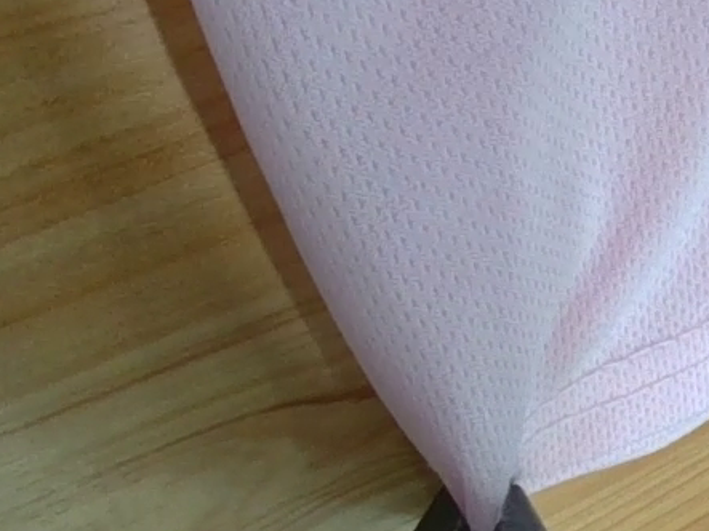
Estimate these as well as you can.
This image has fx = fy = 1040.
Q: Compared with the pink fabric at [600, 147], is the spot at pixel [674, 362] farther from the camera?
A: yes
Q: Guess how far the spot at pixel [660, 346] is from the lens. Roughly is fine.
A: roughly 14cm
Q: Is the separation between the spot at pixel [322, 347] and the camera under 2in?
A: no
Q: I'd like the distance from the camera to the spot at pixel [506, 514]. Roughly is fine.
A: roughly 13cm
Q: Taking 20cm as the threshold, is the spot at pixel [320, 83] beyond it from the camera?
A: no
